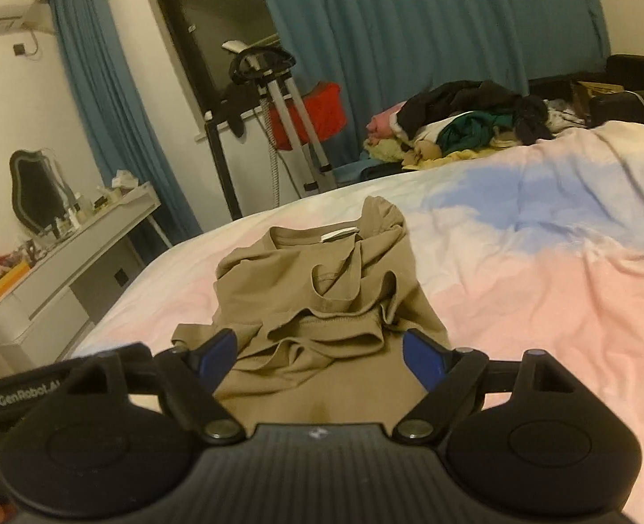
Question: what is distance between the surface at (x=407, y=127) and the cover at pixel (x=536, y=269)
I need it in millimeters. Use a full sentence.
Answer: In the real scene, the surface at (x=407, y=127) and the cover at pixel (x=536, y=269) are separated by 959 mm, point to point.

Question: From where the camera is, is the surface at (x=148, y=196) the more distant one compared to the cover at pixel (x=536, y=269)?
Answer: Yes.

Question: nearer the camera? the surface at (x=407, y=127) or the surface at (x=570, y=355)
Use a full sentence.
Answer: Checking the surface at (x=407, y=127) against the surface at (x=570, y=355), the one with less depth is the surface at (x=570, y=355).

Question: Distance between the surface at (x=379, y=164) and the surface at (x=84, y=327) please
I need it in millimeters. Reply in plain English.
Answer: Straight-line distance, the surface at (x=379, y=164) to the surface at (x=84, y=327): 1414 mm.

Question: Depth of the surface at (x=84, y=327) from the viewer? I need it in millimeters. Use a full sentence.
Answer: The camera sees the surface at (x=84, y=327) at a depth of 1119 mm.

